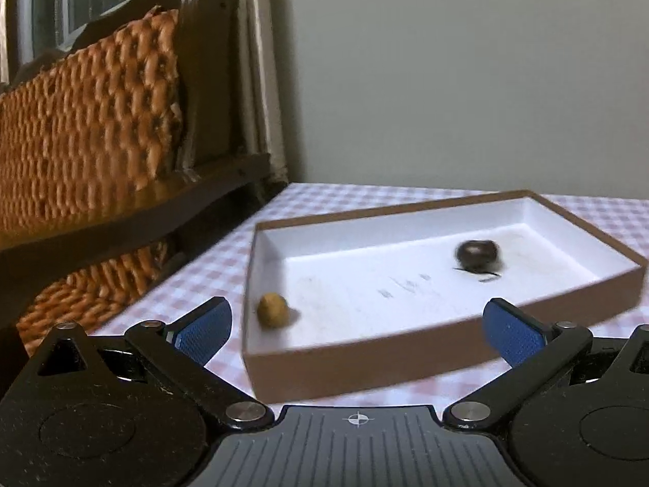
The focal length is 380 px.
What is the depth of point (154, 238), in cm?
41.3
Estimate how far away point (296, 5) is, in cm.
62.8
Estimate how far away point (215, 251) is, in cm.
44.3
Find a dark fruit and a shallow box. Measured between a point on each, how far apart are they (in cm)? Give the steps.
Dark fruit: at (477, 254), depth ~ 34.6 cm
Shallow box: at (610, 264), depth ~ 30.7 cm
Offset across the image ~ 12.9 cm
Depth offset = 34.6 - 30.7 = 3.9 cm
Straight-line distance = sqrt(offset across the image**2 + depth offset**2) = sqrt(12.9**2 + 3.9**2) = 13.5 cm
